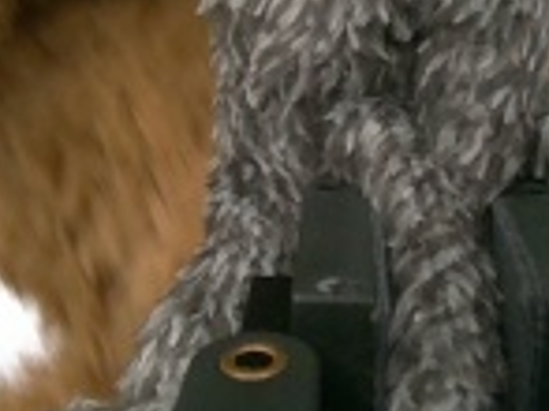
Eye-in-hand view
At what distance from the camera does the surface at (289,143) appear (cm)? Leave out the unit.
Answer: 10.0
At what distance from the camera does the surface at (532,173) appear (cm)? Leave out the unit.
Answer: 9.4
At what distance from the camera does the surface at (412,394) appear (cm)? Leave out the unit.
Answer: 7.6
